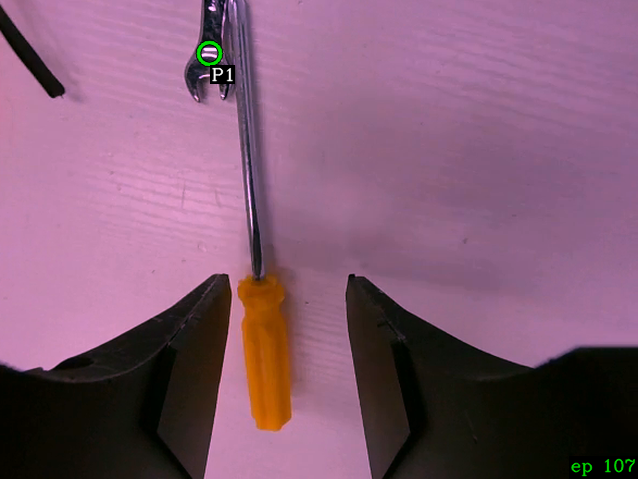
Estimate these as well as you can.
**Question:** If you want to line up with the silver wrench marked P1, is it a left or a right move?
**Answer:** left

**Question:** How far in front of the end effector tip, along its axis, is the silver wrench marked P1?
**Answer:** 4.7cm

